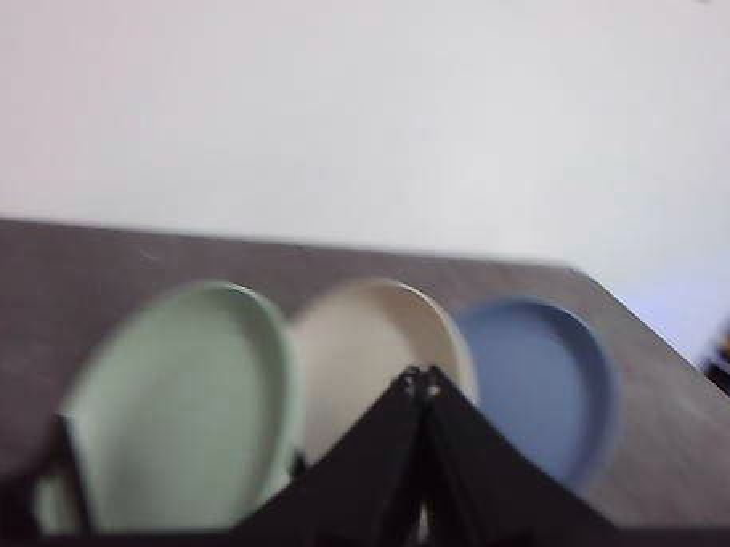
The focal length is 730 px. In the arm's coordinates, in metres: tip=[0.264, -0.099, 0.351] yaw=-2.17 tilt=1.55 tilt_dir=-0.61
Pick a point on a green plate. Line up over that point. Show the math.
Green plate: pixel (182, 406)
Where the gripper would land: below the picture
Gap right in the picture ≈ -0.067 m
Gap up in the picture ≈ 0.280 m
Picture right, in the arm's axes = (cos(yaw), sin(yaw)) = (cos(-2.17), sin(-2.17)) = (-0.564, -0.826)
Picture up, in the arm's axes = (-sin(yaw), cos(yaw)) = (0.826, -0.564)
Move = gap right × picture right + gap up × picture up = -0.067 × (-0.564, -0.826) + 0.280 × (0.826, -0.564) = (0.269, -0.103) m
New position = tip + move = (0.264, -0.099) + (0.269, -0.103) = (0.533, -0.202) m
Distance to move = √(0.269² + (-0.103)²) = 0.288 m
Lined up before the move (within 0.02 m)? 0.288 ≥ 0.02, so no
